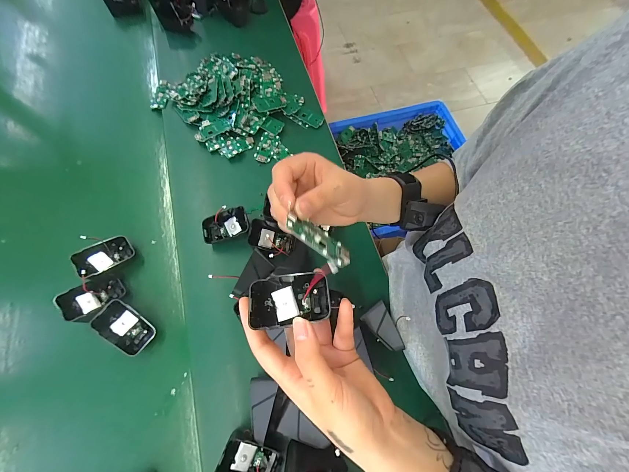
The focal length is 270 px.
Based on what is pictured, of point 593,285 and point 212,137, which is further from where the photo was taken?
point 212,137

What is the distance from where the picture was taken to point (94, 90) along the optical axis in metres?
0.53

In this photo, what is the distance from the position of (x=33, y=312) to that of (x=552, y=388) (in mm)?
572

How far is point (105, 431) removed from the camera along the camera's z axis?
1.070 feet

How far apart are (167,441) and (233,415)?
0.08 m

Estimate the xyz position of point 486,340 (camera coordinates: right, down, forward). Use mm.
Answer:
(135, 82, 211)

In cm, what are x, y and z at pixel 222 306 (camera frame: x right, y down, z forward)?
(-13.1, 10.2, 38.5)

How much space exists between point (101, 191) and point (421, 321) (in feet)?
1.76

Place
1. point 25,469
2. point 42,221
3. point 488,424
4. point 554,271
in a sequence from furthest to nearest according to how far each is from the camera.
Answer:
1. point 42,221
2. point 25,469
3. point 488,424
4. point 554,271

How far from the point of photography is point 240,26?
25.55 inches

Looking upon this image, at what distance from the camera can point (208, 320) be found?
1.245 feet

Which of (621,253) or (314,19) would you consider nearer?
(621,253)

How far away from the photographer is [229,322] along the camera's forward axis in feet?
1.24

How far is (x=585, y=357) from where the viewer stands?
0.15 meters

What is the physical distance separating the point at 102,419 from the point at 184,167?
369 mm

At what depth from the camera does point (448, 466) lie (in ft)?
0.73

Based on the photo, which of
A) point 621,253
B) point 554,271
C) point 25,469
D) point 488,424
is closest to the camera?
point 621,253

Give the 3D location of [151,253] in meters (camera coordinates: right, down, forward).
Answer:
(-0.249, 0.027, 0.412)

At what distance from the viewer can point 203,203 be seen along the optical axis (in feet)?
1.45

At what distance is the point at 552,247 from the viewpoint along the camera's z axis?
6.87 inches

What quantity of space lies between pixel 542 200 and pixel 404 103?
5.406 ft

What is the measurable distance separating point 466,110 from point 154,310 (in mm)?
1839

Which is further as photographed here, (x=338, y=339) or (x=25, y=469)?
(x=25, y=469)
